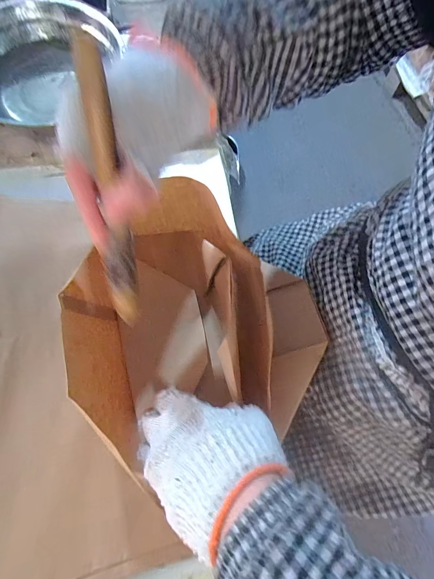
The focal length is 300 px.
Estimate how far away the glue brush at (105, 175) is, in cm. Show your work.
Opposite edges: (84, 30), (130, 324)
Actual span across the line of sight: about 19.8 cm
Span in pixels = sqrt((130 - 84)^2 + (324 - 30)^2) = 298 px
Distance = focal length * actual span / span in pixels = 300 * 19.8 / 298 = 19.9 cm
